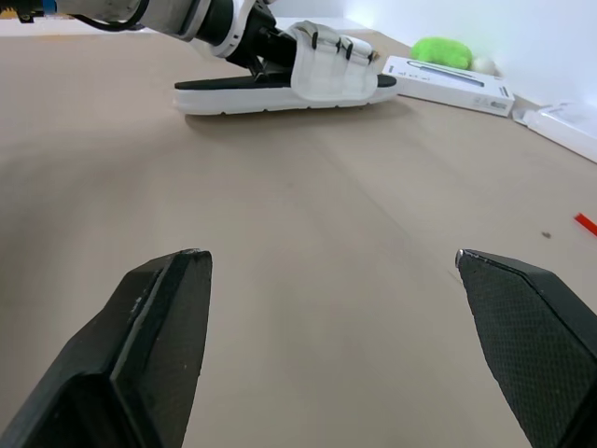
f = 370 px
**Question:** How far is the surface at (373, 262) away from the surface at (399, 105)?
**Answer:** around 0.297 m

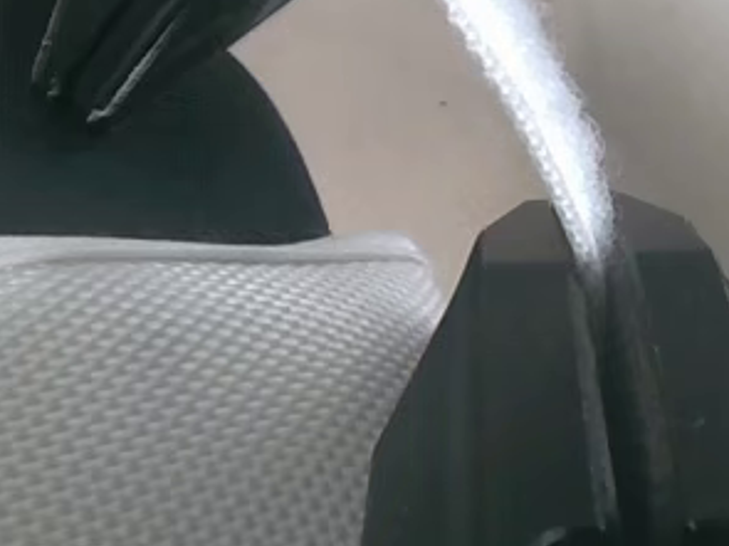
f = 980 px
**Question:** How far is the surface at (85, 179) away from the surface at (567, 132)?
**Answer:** around 0.075 m

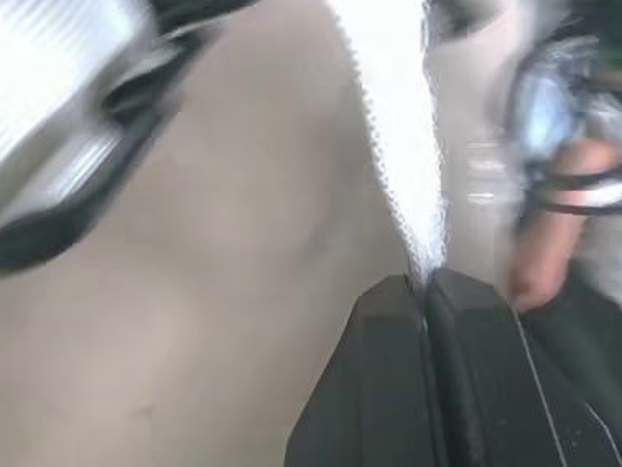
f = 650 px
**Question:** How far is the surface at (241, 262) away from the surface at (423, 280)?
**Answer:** around 0.116 m

